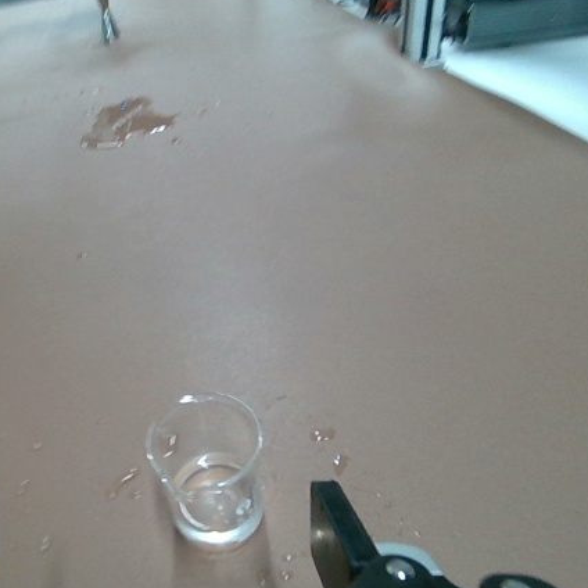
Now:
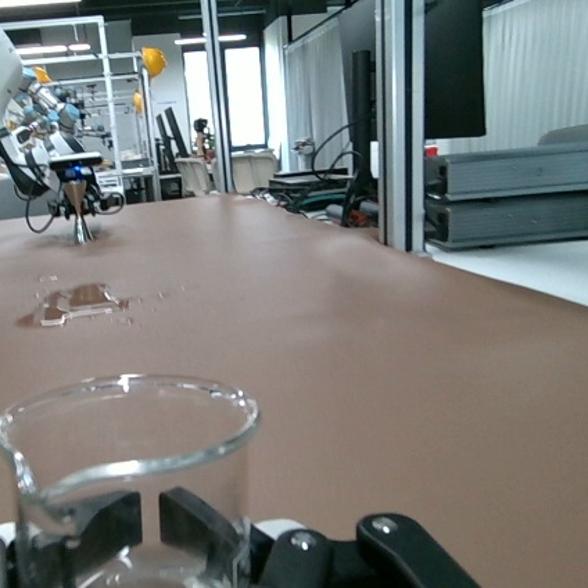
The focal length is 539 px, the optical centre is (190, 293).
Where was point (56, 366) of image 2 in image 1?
[128, 187]
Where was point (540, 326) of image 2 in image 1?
[509, 146]
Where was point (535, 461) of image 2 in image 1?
[461, 257]
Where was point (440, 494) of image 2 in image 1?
[395, 279]
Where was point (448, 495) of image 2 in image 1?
[400, 280]
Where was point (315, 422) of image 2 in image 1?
[323, 231]
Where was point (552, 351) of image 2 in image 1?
[508, 171]
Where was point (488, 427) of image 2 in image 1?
[439, 234]
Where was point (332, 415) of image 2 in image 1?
[335, 226]
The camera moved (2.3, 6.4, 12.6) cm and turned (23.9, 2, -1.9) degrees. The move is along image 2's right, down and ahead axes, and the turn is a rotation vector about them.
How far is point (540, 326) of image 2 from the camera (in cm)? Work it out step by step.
Match in image 1: (509, 146)
Lens distortion: small
With the camera's turn undone = (509, 146) rotated by (-23.9, -2, 1.9) degrees = (479, 385)
Disparity in x = 479 − 540 = -61 px
Pixels from centre = 479 − 190 = 289 px
Depth = (focal length × move right − pixels from centre × move ahead) / disparity = (539 × 2.3 − 289 × 12.6) / (-61) = (1239.7 − 3641.4) / (-61) = -2401.7 / (-61) = 39.4 cm
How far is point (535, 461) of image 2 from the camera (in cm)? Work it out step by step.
Match in image 1: (461, 257)
Lens distortion: small
With the camera's turn undone = (461, 257) rotated by (-23.9, -2, 1.9) degrees = (452, 498)
Disparity in x = 452 − 535 = -83 px
Pixels from centre = 452 − 190 = 262 px
Depth = (focal length × move right − pixels from centre × move ahead) / disparity = (539 × 2.3 − 262 × 12.6) / (-83) = (1239.7 − 3301.2) / (-83) = -2061.5 / (-83) = 24.8 cm
